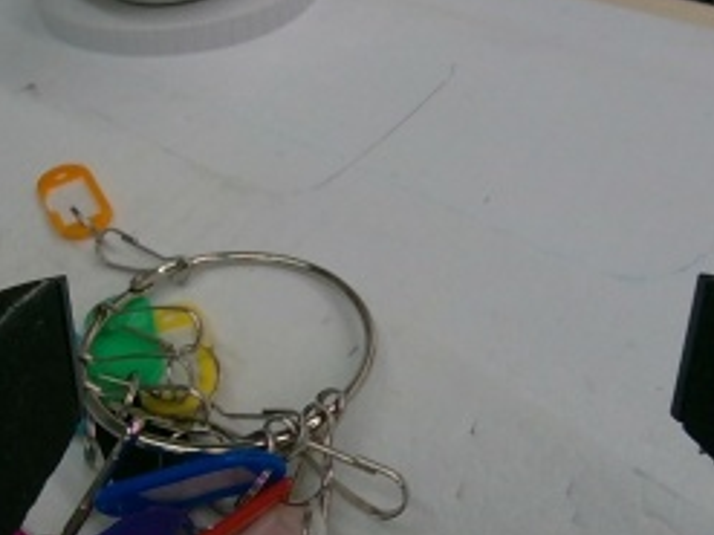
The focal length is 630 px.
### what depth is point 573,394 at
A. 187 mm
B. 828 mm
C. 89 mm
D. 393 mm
A.

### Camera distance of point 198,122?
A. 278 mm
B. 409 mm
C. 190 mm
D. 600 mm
A.

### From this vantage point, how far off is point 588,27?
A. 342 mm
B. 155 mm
A.

